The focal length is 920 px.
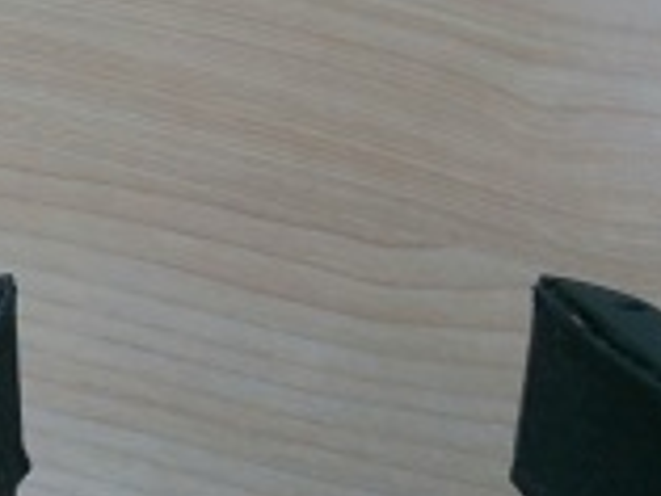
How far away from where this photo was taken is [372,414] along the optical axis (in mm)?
164

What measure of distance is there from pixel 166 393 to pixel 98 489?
0.021 meters

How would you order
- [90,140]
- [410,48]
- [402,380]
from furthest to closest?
[410,48], [90,140], [402,380]

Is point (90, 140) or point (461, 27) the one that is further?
point (461, 27)

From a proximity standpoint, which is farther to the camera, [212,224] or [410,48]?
[410,48]

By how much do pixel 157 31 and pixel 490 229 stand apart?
0.308ft

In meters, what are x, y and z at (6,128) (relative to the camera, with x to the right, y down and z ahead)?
(-0.073, -0.027, 0.198)

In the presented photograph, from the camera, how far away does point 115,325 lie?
16.9 cm

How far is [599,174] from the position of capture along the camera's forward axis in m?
0.206

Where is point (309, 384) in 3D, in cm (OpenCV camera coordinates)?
(-0.4, 2.5, 16.6)

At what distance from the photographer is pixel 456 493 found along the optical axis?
156 mm

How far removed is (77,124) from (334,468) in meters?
0.098

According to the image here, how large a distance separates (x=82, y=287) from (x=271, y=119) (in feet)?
0.199

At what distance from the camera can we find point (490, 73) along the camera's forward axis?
223 mm

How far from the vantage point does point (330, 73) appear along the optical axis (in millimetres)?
219

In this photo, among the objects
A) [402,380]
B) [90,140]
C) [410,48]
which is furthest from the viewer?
[410,48]

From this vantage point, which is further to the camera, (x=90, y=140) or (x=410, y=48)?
(x=410, y=48)

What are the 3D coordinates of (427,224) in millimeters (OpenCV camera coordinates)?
(19, -5, 193)

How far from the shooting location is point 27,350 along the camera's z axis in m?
0.164

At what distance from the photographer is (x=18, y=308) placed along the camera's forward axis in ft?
0.555

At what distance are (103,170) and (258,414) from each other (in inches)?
2.63

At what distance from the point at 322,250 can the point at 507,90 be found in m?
0.066

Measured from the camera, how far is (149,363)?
0.165 metres
